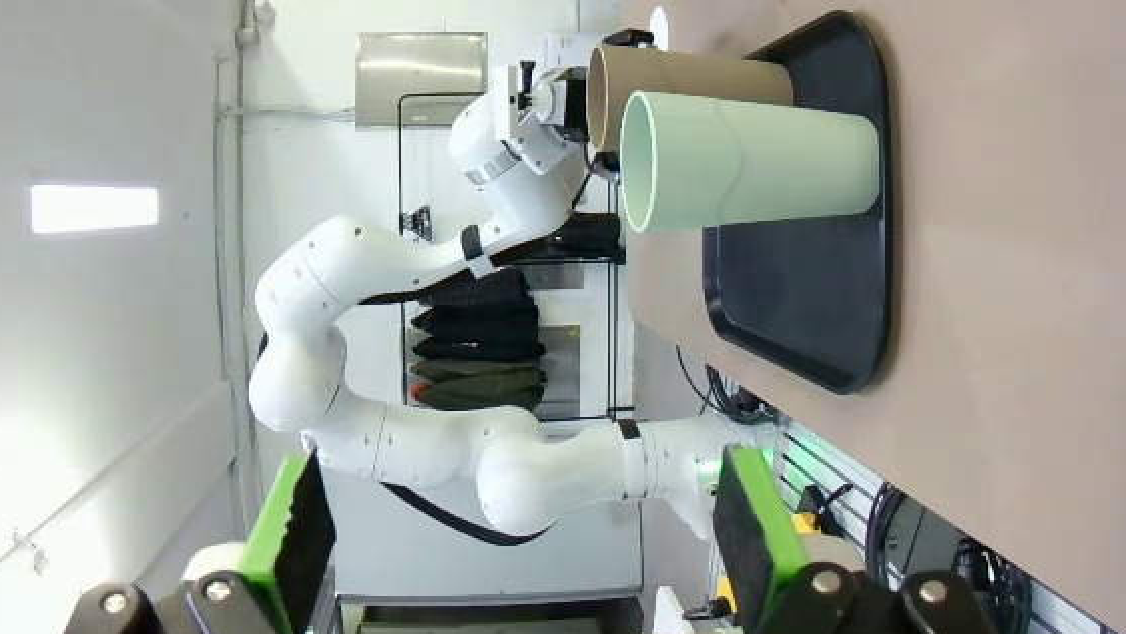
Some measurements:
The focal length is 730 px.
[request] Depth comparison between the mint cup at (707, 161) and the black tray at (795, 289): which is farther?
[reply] black tray
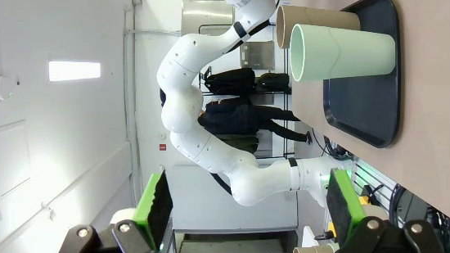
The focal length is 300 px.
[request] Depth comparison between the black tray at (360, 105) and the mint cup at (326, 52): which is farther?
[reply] black tray
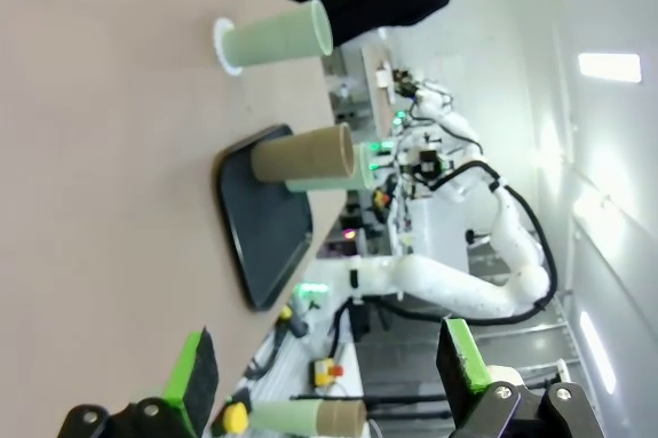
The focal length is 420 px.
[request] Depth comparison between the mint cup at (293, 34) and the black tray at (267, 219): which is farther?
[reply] black tray
